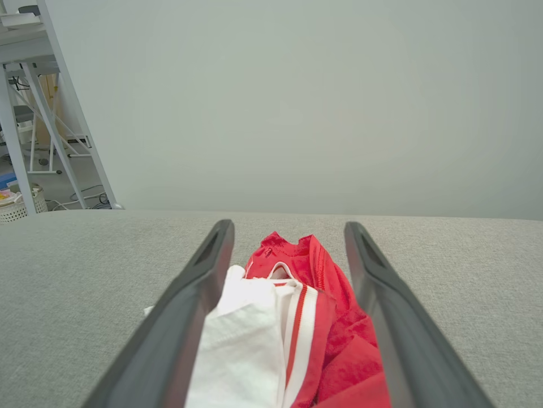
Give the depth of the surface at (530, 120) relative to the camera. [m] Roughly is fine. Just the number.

0.51

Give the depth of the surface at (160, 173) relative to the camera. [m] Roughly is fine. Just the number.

0.78

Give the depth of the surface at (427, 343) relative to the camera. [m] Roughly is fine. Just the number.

0.06

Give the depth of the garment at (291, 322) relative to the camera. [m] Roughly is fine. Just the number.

0.17

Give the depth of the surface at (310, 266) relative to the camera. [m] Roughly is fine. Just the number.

0.28

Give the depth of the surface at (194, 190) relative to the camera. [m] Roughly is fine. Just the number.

0.78

